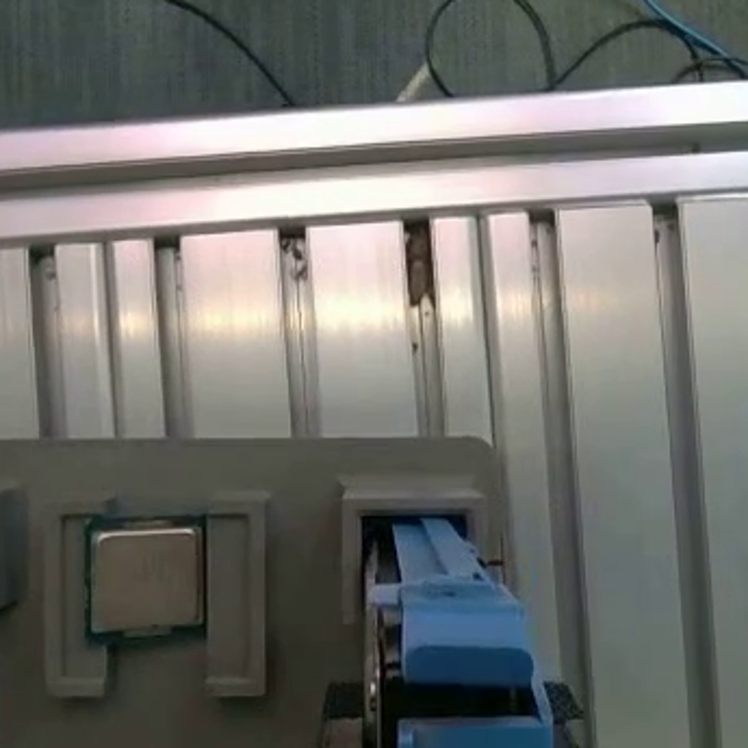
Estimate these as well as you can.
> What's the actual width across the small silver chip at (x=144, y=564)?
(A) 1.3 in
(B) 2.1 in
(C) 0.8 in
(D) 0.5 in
(A) 1.3 in
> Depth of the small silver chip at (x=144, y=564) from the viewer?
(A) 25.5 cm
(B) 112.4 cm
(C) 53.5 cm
(A) 25.5 cm
